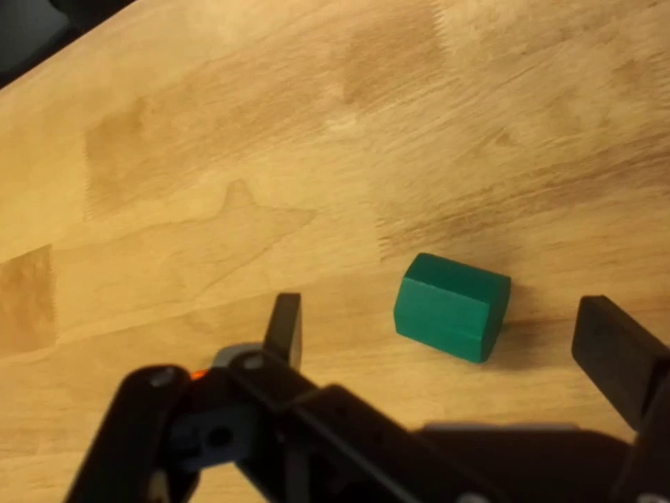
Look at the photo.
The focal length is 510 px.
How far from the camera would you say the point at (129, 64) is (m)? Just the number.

0.363

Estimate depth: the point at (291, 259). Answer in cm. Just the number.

28.5

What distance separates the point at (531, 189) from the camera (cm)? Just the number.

22.5

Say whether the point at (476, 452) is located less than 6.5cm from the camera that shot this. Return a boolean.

false

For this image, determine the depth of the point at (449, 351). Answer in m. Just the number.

0.209

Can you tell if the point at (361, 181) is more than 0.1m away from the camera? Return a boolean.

true

